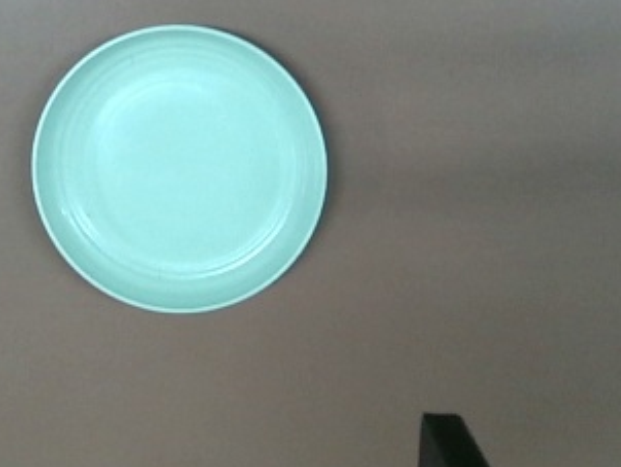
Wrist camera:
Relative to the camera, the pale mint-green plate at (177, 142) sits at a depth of 55.5 cm.
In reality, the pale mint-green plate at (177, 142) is 19.8 cm wide.
